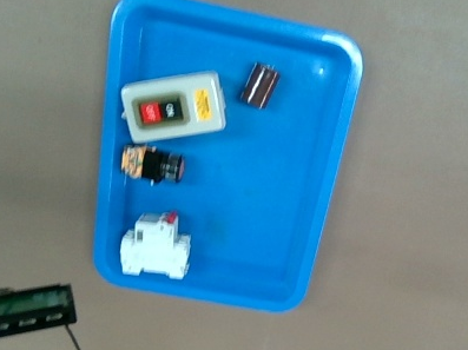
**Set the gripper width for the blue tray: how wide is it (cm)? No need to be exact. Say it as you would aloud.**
Twenty-six centimetres.

